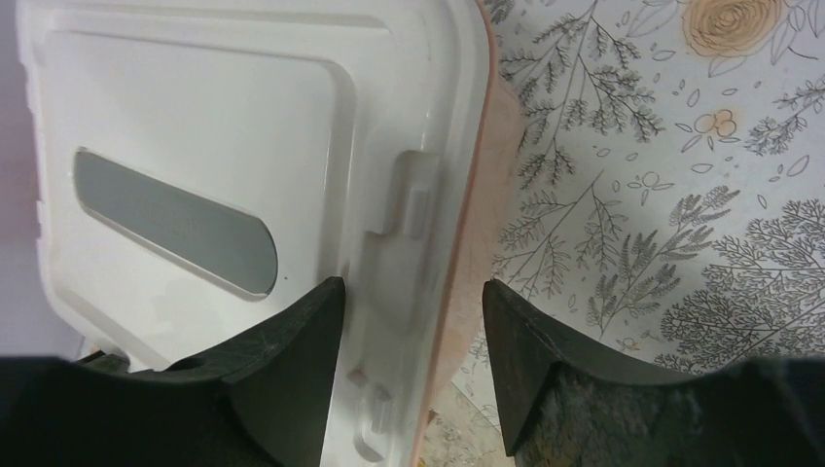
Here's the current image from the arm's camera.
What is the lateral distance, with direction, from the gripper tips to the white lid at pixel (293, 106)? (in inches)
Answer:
I'd say 1.7 in left.
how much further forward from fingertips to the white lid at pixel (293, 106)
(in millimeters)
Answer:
It's 51 mm.
